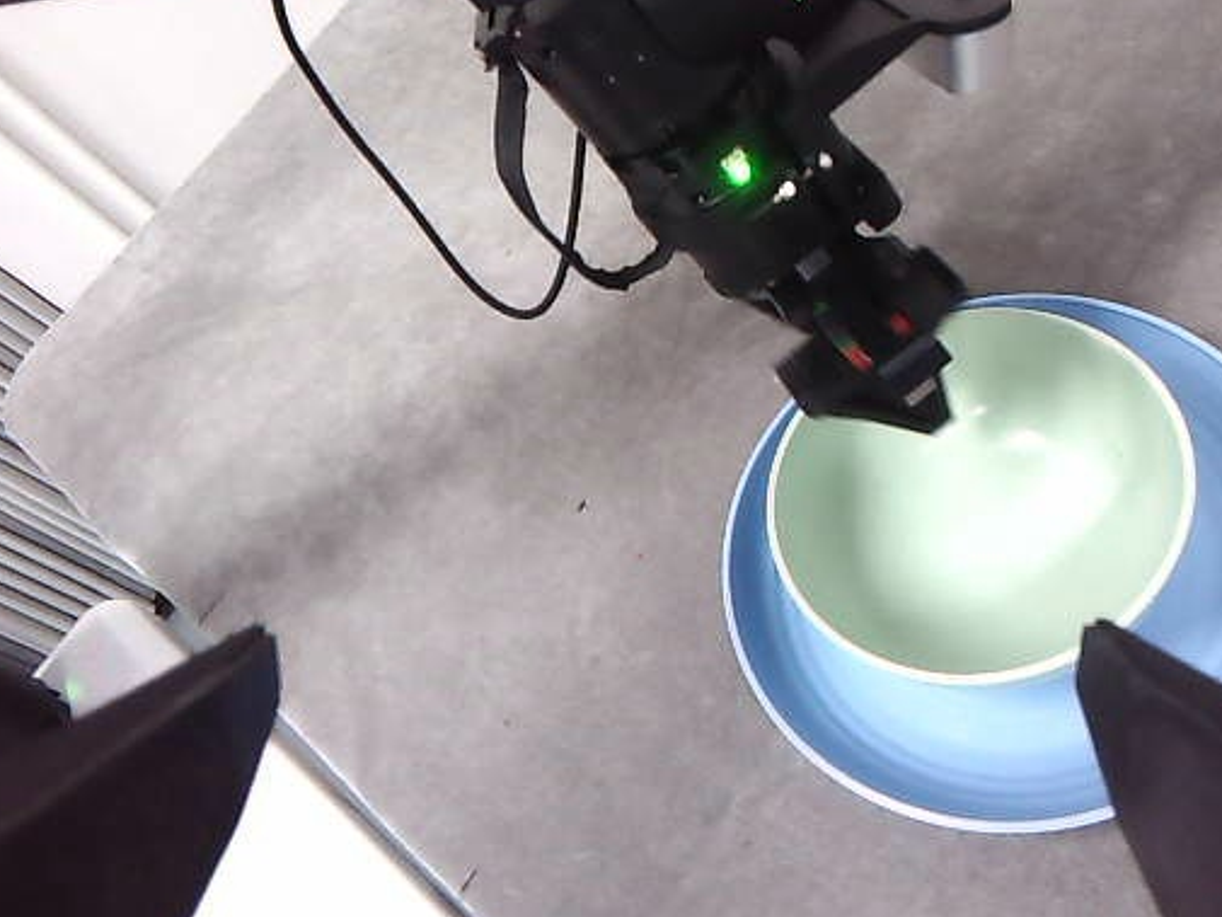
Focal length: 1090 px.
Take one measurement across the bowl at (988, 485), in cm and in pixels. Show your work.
True size ≈ 13.4 cm
Opposite edges: (813, 620), (1164, 388)
Size in pixels = √((1164 - 813)² + (620 - 388)²) = 421 px
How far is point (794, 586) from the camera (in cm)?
35.9
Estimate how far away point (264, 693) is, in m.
0.121
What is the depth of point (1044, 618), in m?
0.374
